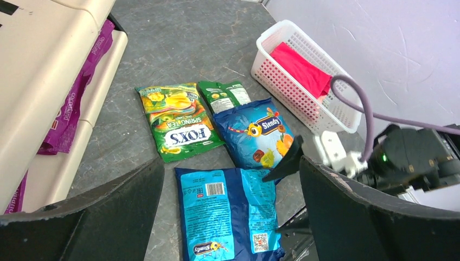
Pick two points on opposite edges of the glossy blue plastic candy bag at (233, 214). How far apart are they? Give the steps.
True span ≈ 17.2 cm
Opposite edges: (180, 214), (276, 214)
Span in pixels = 276 - 180 = 96 px
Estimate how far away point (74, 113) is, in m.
0.336
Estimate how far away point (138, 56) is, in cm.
51.6
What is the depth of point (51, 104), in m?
0.172
